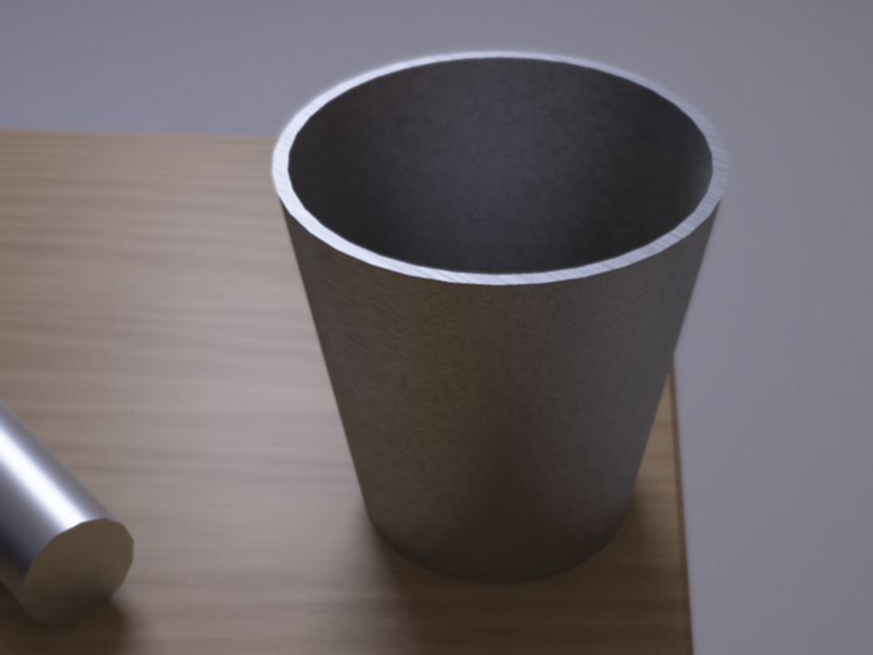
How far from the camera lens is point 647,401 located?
0.30m

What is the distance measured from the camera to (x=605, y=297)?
0.26 m

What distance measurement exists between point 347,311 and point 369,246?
58 mm

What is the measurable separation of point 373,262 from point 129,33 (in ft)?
8.12

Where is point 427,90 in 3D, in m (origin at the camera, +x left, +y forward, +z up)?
(0.002, 0.323, 0.054)

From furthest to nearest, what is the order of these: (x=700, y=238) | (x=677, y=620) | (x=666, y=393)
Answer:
(x=666, y=393) > (x=677, y=620) > (x=700, y=238)

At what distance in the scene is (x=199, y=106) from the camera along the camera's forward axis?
238.3 cm

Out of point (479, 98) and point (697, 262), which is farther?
point (479, 98)

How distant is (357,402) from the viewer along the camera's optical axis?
29.5 cm

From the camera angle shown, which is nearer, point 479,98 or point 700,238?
point 700,238

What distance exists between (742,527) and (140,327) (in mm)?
1281

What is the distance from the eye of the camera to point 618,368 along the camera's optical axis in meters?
0.28

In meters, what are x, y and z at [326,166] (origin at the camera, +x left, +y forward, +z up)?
(0.024, 0.310, 0.035)

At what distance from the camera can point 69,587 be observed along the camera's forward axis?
0.31 meters

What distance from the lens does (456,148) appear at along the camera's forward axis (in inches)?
13.06

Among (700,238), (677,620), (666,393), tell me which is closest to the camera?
(700,238)

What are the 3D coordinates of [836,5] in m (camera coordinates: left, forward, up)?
(-0.743, 2.653, 0.599)

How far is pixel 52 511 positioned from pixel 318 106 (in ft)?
0.34

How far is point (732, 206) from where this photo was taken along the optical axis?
2111 millimetres

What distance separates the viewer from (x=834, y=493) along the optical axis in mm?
1626

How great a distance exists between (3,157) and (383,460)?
0.760ft

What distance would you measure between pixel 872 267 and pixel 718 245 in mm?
212
